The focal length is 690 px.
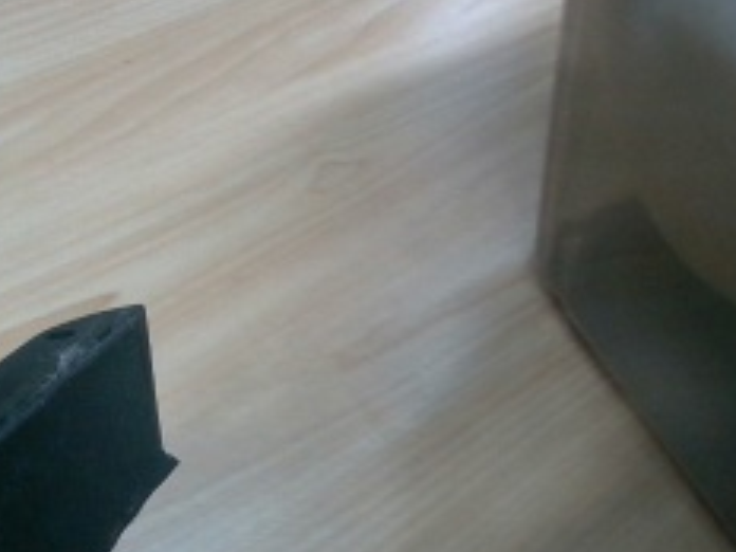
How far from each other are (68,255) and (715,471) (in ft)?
0.572

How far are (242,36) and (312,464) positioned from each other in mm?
174

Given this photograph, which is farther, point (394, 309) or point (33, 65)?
point (33, 65)

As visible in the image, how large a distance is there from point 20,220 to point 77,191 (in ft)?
0.058

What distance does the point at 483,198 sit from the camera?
0.688ft

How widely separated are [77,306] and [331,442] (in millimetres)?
79

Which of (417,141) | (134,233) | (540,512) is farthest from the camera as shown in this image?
(417,141)

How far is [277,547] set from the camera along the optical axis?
0.475 feet

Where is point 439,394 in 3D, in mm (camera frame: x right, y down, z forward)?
(18, 29, 167)

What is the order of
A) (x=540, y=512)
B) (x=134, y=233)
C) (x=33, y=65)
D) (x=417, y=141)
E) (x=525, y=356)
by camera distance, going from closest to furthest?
(x=540, y=512)
(x=525, y=356)
(x=134, y=233)
(x=417, y=141)
(x=33, y=65)

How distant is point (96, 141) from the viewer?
0.229m

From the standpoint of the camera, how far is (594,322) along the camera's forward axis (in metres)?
0.165

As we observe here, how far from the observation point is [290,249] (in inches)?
7.80

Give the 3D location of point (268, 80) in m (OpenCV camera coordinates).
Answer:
(-0.034, -0.068, 0.248)

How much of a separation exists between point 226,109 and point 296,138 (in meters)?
0.028

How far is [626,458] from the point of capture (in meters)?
0.155

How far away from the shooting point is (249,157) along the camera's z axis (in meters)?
0.223

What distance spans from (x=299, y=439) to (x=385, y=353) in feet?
0.101

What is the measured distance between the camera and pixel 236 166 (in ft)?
0.722

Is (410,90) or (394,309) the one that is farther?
(410,90)

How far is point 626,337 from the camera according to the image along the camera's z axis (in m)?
0.156

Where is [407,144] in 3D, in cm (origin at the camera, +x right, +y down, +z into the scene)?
(1.3, -4.2, 22.6)

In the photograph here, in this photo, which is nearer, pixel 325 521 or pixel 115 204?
pixel 325 521
